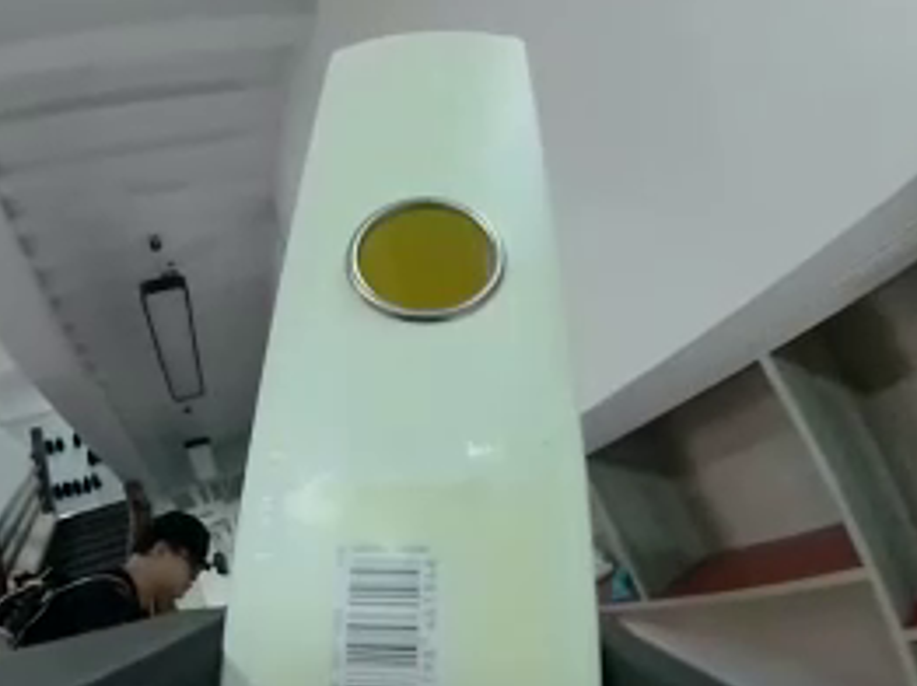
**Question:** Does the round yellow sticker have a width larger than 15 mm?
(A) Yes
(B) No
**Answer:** (A)

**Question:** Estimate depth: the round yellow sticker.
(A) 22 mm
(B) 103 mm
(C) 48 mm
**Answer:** (B)

